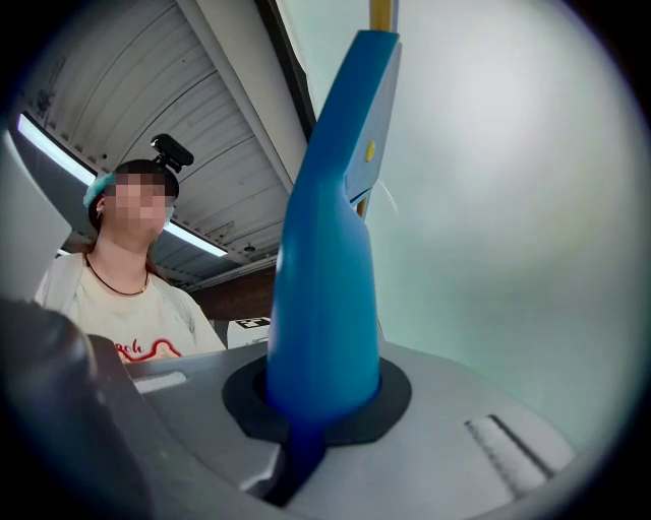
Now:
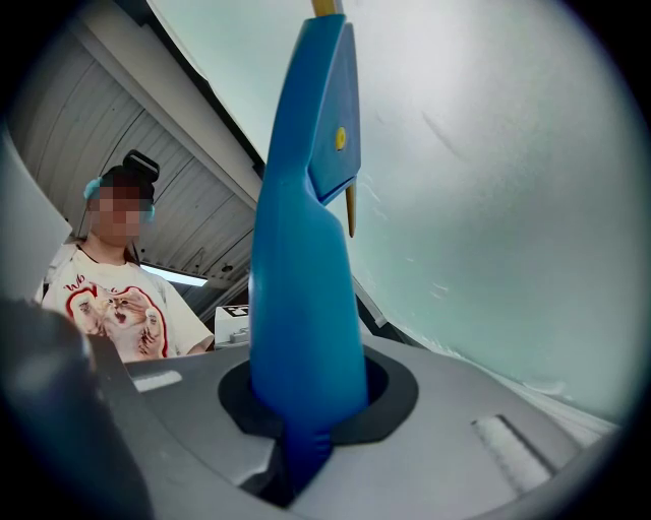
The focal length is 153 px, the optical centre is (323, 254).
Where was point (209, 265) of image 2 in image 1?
[233, 238]
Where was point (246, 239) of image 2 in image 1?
[279, 225]
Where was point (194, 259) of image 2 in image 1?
[221, 229]
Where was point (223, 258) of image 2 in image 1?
[250, 235]
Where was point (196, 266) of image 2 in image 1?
[221, 236]
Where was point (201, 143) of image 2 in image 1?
[267, 127]
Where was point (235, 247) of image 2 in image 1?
[264, 230]
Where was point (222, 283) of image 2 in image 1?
[239, 258]
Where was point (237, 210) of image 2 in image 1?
[279, 199]
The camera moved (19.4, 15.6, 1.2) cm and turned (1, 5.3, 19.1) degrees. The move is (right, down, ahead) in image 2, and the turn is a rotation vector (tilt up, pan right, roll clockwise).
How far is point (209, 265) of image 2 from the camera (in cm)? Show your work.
Same point in image 1: (233, 238)
Lens distortion: too large to triangulate
Depth ≈ 248.1 cm
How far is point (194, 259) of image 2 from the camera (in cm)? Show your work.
Same point in image 1: (221, 229)
Lens distortion: too large to triangulate
Depth ≈ 214.9 cm
